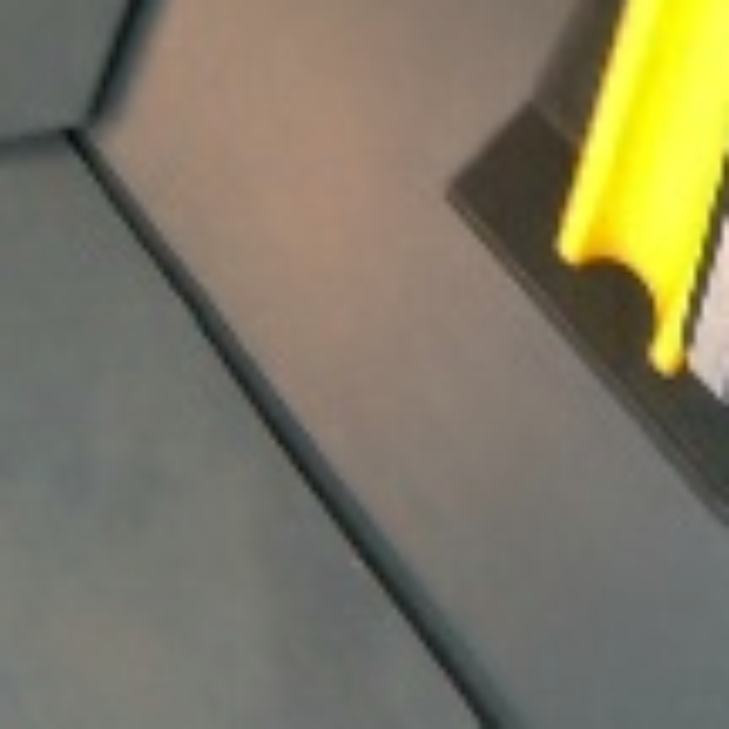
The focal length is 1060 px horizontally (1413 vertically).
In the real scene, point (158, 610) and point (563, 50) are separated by 21.9 centimetres, point to point.
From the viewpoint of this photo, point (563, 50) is 34.4 centimetres away.
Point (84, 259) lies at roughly 46.4 centimetres from the camera.
